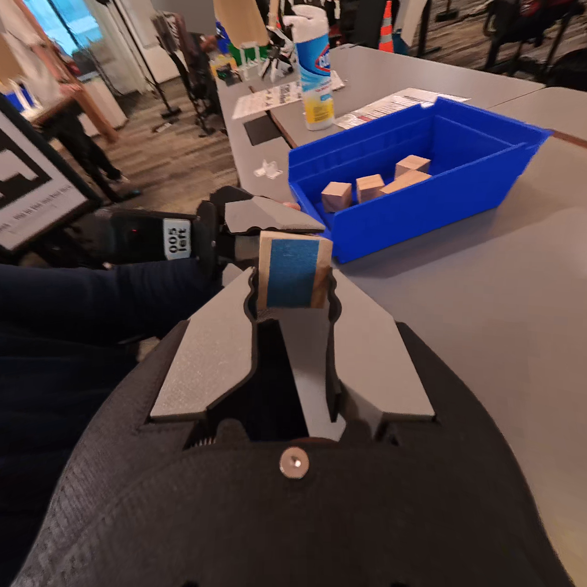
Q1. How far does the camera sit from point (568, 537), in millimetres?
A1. ~174 millimetres

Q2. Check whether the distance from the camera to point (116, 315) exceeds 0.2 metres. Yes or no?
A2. yes

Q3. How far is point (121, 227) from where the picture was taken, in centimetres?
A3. ~19.4 centimetres

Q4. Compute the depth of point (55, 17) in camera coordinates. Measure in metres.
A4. ~3.921 metres

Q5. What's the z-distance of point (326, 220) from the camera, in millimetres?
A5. ~449 millimetres

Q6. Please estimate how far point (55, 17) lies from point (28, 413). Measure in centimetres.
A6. ~682.0 centimetres

